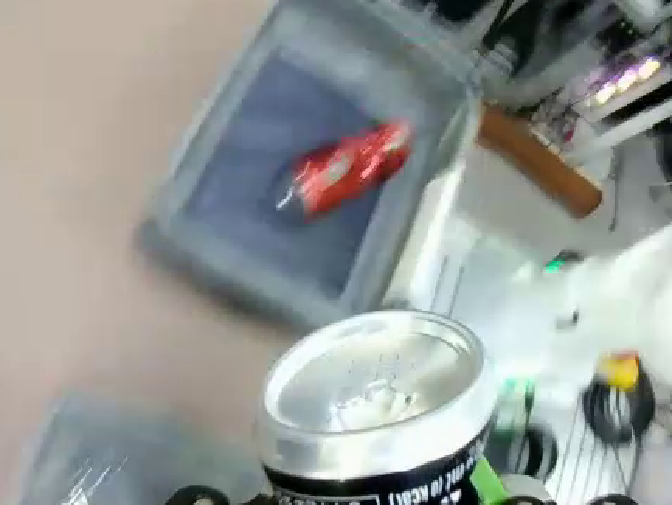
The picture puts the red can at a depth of 540 mm.
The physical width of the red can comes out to 58 mm.
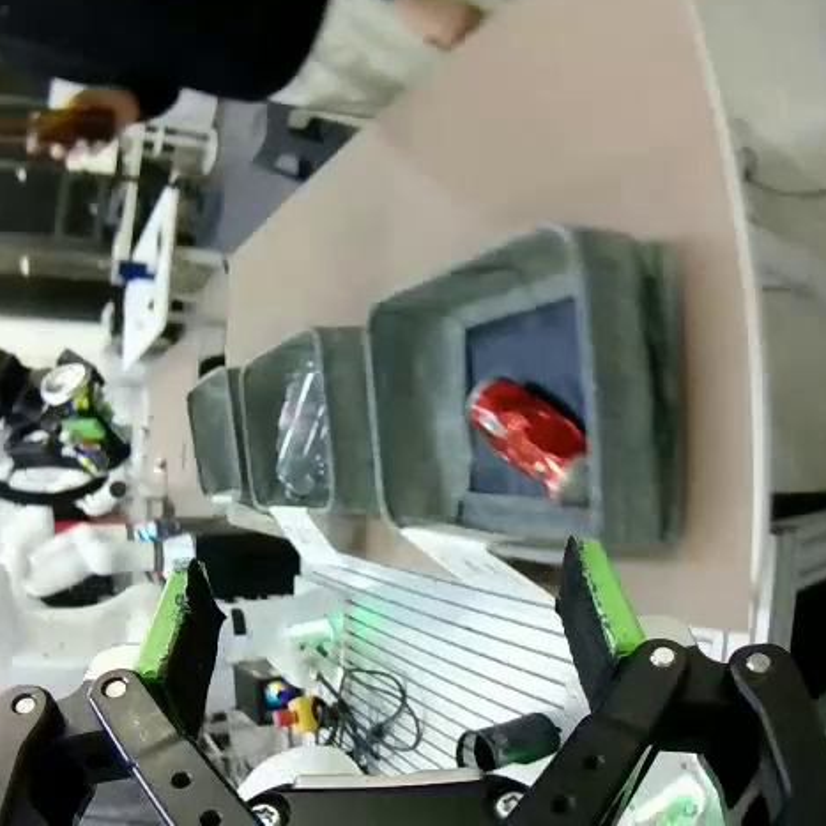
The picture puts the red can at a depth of 502 mm.
